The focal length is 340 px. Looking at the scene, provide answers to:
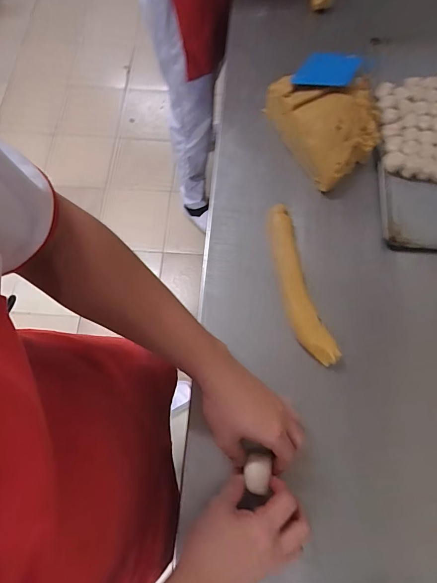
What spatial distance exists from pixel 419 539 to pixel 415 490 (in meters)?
0.06

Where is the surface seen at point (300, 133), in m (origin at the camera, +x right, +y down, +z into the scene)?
(0.133, -0.256, 0.549)

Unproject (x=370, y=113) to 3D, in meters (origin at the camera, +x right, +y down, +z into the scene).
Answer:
(0.243, -0.283, 0.540)

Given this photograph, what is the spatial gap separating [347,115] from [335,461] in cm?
52.3

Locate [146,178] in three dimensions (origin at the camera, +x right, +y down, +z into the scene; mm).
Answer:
(-346, -544, 1624)

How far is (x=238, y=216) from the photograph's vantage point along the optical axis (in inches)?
21.63

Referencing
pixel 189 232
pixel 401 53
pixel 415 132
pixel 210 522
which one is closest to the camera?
pixel 210 522

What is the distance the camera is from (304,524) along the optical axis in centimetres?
37.3

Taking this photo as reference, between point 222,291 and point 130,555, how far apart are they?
0.34 m

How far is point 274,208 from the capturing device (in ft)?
1.75

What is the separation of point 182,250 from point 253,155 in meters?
0.91

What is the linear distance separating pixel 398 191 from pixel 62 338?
1.823 feet

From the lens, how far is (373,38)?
2.222ft

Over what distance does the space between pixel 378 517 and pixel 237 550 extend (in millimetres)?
238

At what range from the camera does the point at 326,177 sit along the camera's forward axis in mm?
546

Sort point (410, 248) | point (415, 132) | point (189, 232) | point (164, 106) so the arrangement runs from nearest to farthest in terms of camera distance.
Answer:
point (410, 248) → point (415, 132) → point (189, 232) → point (164, 106)

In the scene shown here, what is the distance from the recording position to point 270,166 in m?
0.56

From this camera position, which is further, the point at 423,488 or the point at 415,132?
the point at 415,132

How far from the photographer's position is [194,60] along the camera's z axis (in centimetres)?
95.0

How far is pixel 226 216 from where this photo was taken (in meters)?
0.55

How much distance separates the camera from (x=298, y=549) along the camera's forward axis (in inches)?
14.23

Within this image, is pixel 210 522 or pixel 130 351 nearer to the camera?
pixel 210 522

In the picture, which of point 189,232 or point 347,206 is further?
point 189,232
